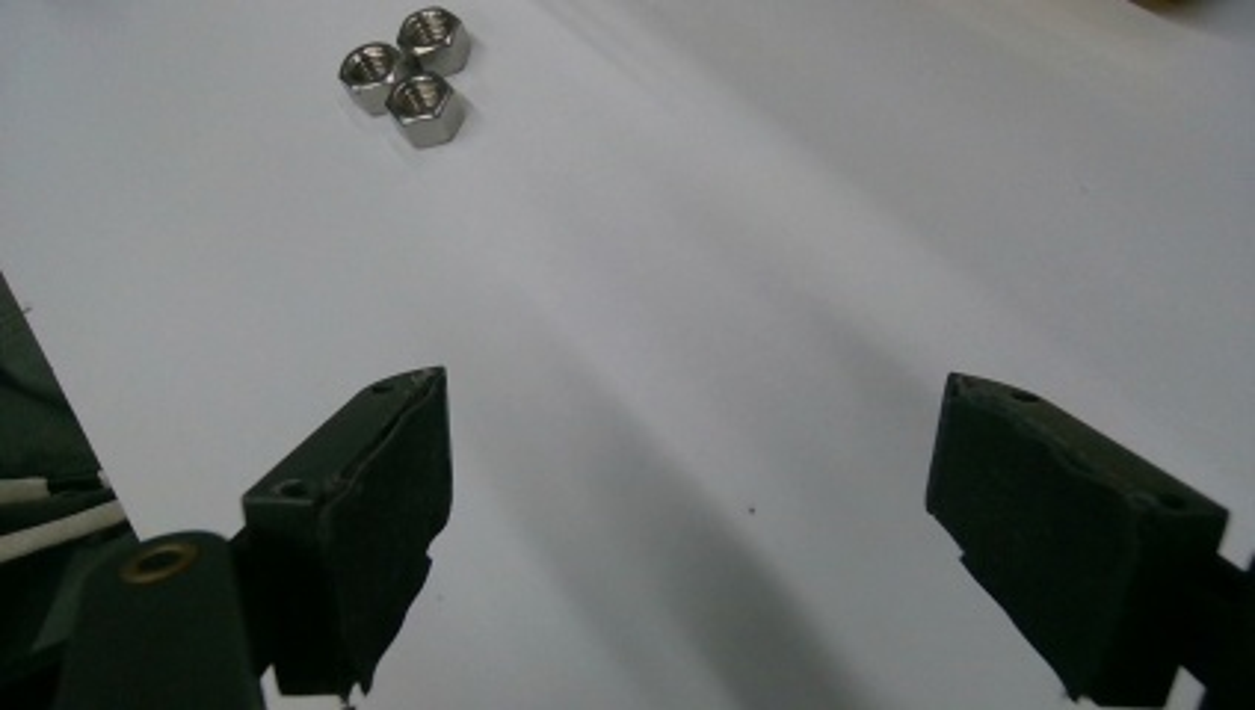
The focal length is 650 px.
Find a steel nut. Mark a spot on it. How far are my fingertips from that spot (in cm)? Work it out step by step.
Where the fingertips would meet: at (677, 392), depth ≈ 11.2 cm
Steel nut: at (371, 69), depth ≈ 22.3 cm
Forward = object depth - fingertip depth = 22.3 - 11.2 = 11.1 cm
Right of the fingertips ≈ -9.8 cm
Down from the fingertips ≈ -10.6 cm
Total distance = √(forward² + right² + down²) = √(11.1² + (-9.8)² + (-10.6)²) = 18.2 cm
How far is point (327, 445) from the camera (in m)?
0.074
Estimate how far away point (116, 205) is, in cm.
21.9
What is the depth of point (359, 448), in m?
0.073
